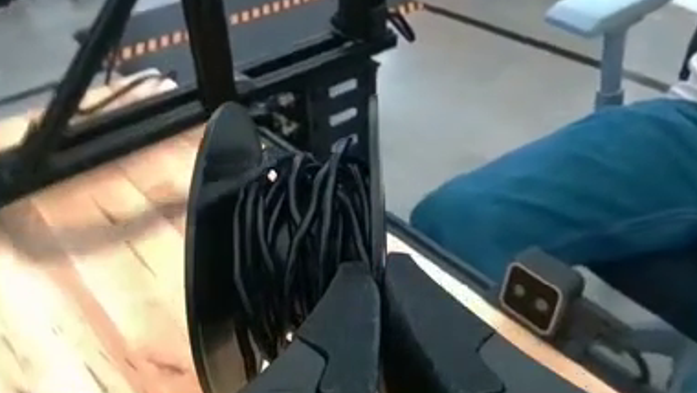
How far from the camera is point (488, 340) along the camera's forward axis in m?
0.072

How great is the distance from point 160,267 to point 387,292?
1.495 feet

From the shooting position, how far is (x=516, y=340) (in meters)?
0.437

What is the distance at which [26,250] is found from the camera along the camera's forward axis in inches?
20.81

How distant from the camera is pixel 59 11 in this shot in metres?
3.269

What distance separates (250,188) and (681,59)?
108.28 inches

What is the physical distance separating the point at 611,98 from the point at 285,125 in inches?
24.19

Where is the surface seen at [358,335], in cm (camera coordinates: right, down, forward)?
(0.1, 1.7, 7.2)

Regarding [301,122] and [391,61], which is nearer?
[301,122]

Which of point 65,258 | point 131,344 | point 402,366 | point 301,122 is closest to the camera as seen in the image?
point 402,366

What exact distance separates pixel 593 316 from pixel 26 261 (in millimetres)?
463

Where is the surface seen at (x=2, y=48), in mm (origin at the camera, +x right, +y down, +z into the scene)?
(-1737, -741, 2882)

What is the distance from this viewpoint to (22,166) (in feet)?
1.937

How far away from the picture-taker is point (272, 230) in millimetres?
129

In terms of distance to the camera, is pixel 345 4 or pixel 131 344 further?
pixel 345 4

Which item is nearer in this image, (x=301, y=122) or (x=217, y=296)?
(x=217, y=296)

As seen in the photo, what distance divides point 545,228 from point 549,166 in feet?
0.305

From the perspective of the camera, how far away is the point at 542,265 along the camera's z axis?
0.421 meters

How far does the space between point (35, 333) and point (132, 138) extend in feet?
0.865

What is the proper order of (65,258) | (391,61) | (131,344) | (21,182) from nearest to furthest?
(131,344), (65,258), (21,182), (391,61)

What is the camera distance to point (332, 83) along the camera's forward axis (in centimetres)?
80.0

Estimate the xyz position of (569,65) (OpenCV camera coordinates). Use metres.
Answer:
(0.923, -0.550, 2.506)

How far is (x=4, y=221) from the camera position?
22.07 inches
